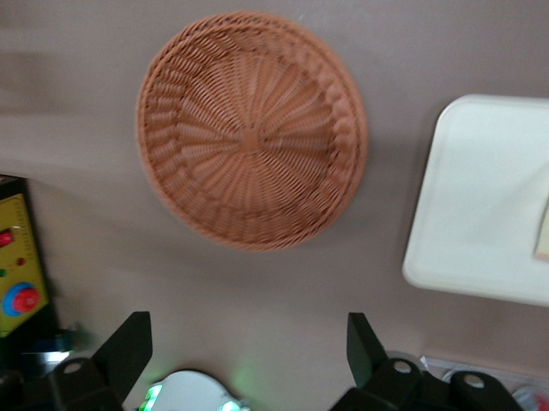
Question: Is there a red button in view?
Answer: Yes, there is a red button on a yellow panel.

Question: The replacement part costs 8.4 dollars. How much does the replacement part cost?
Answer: The replacement part costs 8.4 dollars.

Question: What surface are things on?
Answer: A plain grey surface.

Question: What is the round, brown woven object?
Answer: It is a shallow wicker basket.

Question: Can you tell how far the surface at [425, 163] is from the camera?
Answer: 42.9 cm

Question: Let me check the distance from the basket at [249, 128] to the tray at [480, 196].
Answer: 31.6 cm

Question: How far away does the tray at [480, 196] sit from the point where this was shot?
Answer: 43.1 cm

